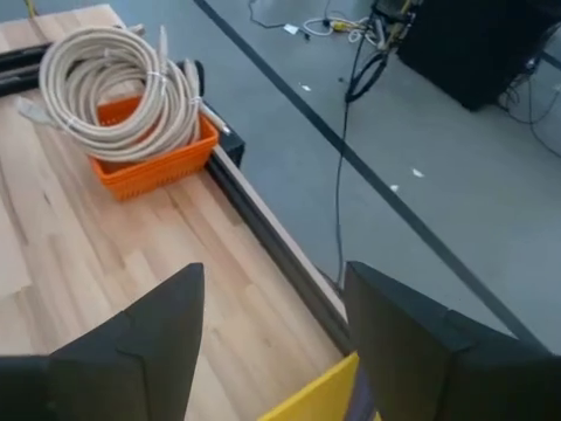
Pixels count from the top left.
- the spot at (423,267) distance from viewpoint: 156.6 cm
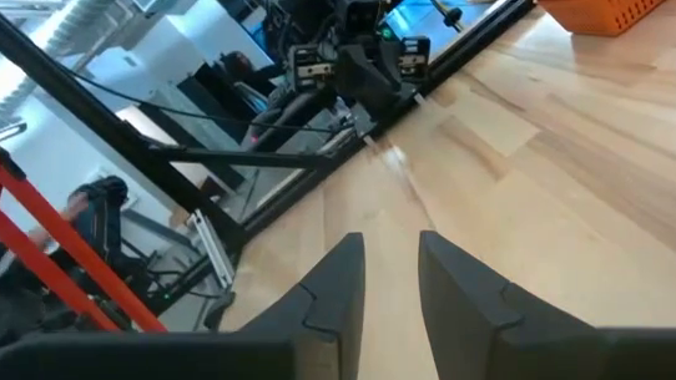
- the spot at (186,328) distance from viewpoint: 68.7 cm
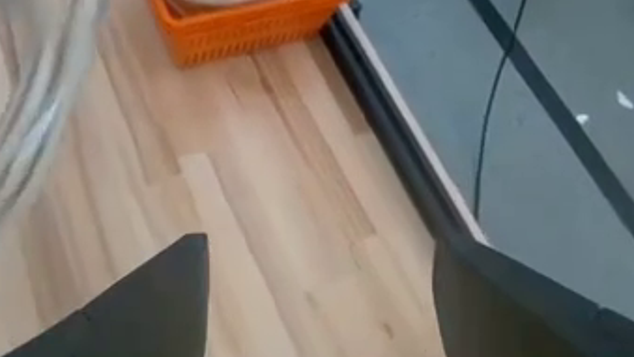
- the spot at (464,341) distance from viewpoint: 9.6 cm
